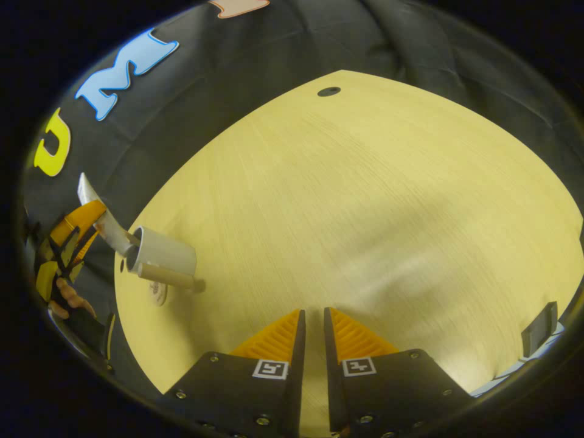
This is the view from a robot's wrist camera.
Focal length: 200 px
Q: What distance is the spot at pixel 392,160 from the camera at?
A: 8.2 inches
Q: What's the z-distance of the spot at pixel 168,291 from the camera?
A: 11.3 inches
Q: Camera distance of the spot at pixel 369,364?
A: 2.3 inches
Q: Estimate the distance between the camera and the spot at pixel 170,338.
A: 9.0 inches
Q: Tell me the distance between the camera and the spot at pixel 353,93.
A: 12.9 inches
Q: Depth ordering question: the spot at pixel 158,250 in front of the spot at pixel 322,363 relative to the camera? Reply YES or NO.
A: NO
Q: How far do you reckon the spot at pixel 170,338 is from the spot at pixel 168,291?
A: 3.8 inches
